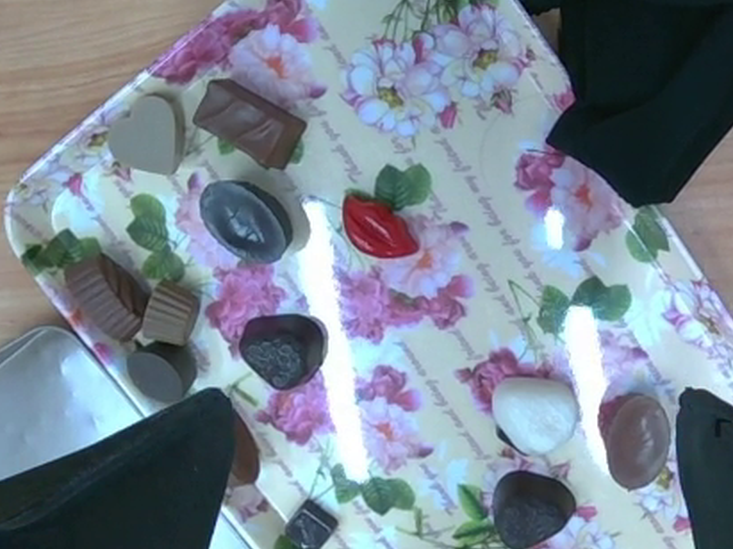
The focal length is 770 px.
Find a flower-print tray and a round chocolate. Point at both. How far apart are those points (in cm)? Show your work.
Flower-print tray: at (377, 32), depth ≈ 28.5 cm
Round chocolate: at (247, 220), depth ≈ 28.6 cm
Gap across the image ≈ 8.5 cm
Depth gap = 28.6 - 28.5 = 0.1 cm
Straight-line distance = sqrt(gap across the image^2 + depth gap^2) = sqrt(8.5^2 + 0.1^2) = 8.5 cm
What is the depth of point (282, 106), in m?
0.292
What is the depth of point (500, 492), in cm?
31.4
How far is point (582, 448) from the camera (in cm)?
31.3
